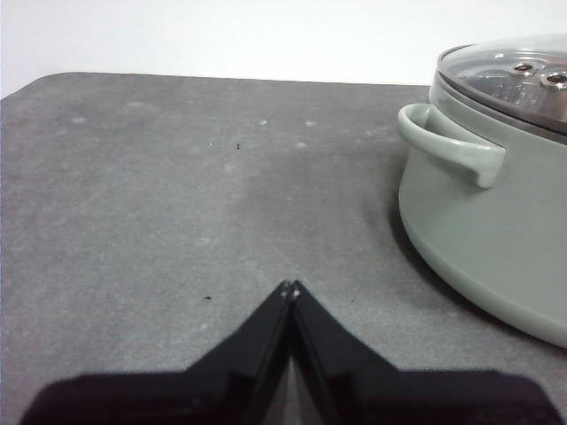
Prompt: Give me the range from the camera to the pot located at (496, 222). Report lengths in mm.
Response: 235

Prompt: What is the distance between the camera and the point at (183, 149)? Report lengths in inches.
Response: 18.3

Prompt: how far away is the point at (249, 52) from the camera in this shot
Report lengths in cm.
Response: 69.5

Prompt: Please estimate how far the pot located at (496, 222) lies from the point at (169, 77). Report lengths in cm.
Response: 61.6

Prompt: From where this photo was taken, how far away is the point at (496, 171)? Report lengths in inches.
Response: 8.8

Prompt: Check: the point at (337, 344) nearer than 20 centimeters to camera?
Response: yes

